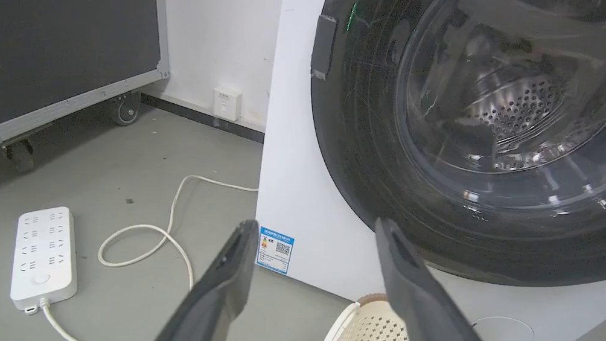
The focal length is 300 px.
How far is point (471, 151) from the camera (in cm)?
40.2
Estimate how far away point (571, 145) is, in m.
0.358
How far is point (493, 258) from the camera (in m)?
0.391
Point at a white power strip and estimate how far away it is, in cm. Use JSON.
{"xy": [44, 279], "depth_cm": 51.7}
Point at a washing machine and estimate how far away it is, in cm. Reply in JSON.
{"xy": [492, 121], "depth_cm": 37.7}
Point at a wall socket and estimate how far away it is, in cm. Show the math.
Pixel: (227, 97)
Opposite edges: (226, 119), (227, 87)
Span in pixels = sqrt((227 - 226)**2 + (119 - 87)**2) = 32 px
True span ~ 11.3 cm
Depth = focal length * true span / span in pixels = 300 * 11.3 / 32 = 105.9 cm
